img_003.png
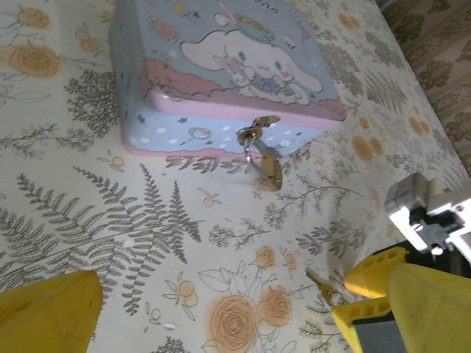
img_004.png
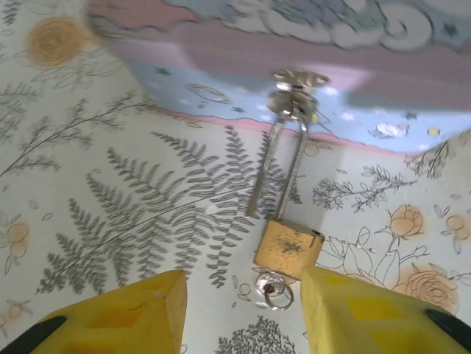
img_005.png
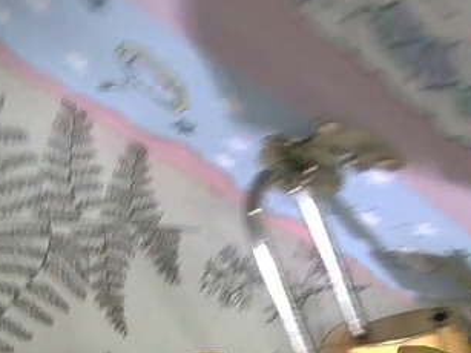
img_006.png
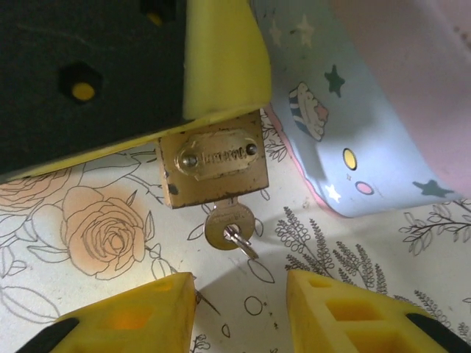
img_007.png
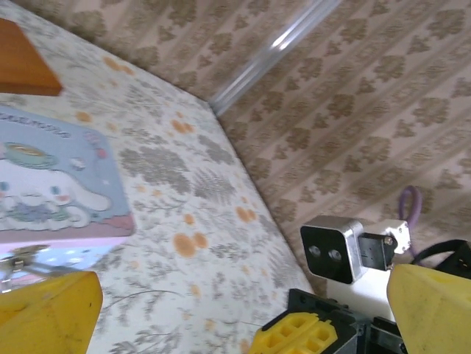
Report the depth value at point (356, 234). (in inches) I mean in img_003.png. 12.2 in or so.
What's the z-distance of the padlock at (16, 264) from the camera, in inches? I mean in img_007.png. It's about 8.1 in away.
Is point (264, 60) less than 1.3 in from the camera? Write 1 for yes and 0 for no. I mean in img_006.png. 0
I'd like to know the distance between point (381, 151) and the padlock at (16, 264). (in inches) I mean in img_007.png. Just about 27.0 in.
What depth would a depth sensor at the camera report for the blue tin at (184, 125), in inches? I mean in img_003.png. I'd estimate 7.3 in.
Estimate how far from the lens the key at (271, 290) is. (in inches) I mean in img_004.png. Maybe 6.0 in.
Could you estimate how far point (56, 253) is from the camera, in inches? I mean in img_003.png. Somewhere near 6.4 in.
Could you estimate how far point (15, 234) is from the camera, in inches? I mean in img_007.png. Around 7.4 in.
